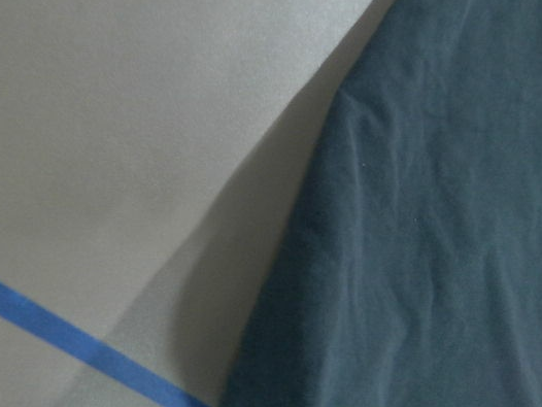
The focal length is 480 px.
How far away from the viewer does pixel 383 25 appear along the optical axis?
0.218 meters

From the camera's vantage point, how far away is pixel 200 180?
0.192 m

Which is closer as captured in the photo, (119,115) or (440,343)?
(119,115)

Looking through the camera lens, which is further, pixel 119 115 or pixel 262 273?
pixel 262 273

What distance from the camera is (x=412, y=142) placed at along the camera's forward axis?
0.232m

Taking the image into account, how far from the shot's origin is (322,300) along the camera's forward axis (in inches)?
7.88

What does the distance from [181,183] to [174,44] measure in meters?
0.052

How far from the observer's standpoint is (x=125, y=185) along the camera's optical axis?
17.8cm

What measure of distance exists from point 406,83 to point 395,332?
0.123 m

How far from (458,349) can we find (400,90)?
15.2 centimetres

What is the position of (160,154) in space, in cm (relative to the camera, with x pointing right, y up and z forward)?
(-4.2, 1.9, 18.2)

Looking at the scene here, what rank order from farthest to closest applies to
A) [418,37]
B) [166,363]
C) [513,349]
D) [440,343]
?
[513,349], [440,343], [418,37], [166,363]

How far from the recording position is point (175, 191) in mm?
188

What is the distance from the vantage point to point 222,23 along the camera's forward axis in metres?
0.184

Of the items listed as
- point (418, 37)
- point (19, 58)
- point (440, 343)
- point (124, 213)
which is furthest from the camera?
point (440, 343)

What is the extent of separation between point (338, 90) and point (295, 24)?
0.034 metres

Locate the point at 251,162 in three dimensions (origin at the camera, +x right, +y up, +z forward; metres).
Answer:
(-0.008, 0.017, 0.202)

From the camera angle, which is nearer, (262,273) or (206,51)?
(206,51)

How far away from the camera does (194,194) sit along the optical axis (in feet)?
0.631

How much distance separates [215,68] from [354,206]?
8.6 cm

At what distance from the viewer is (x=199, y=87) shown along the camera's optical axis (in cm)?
18.4

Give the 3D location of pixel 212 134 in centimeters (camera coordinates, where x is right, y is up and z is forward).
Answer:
(-2.3, 2.7, 19.1)

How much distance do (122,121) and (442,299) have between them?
186 millimetres
